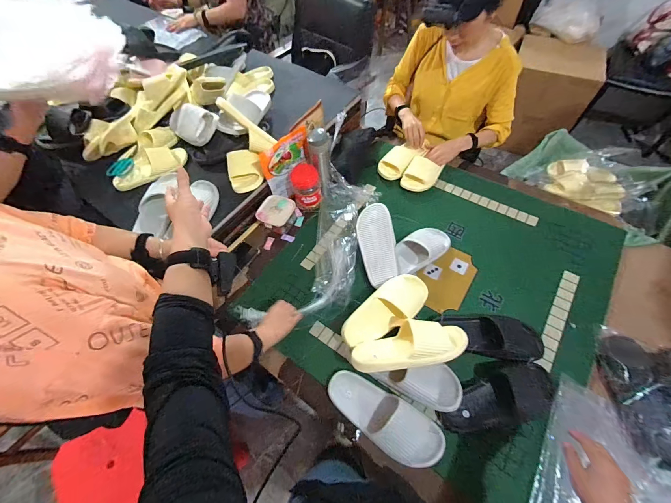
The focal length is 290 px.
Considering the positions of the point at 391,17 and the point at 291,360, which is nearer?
the point at 291,360

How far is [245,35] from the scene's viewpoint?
107.0 centimetres

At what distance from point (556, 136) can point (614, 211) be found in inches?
12.29

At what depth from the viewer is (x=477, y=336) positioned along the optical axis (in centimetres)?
69.5

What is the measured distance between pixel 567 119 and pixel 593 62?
10.43 inches

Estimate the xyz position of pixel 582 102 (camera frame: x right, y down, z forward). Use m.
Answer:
(1.148, -0.690, 1.331)

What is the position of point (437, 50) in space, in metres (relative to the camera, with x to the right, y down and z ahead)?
(0.333, -0.658, 0.938)

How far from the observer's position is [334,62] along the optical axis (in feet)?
4.45

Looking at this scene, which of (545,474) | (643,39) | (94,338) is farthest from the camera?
(643,39)

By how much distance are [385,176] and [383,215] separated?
9.40 inches

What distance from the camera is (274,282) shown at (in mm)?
832

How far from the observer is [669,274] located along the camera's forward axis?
0.77 metres

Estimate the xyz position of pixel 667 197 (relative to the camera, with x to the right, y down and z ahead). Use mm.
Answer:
(1024, -167, 886)

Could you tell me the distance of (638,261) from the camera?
799 mm

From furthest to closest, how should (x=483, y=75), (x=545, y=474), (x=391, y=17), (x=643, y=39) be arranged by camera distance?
1. (x=391, y=17)
2. (x=643, y=39)
3. (x=483, y=75)
4. (x=545, y=474)

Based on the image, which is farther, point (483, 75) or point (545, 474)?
point (483, 75)

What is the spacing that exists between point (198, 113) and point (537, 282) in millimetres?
1086

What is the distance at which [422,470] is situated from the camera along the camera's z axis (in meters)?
0.59

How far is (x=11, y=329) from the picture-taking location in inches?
10.78

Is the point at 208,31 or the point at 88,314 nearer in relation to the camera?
the point at 88,314

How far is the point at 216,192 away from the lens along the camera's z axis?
86.6cm

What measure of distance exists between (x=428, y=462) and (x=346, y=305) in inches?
14.94

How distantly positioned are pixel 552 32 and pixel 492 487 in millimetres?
1897
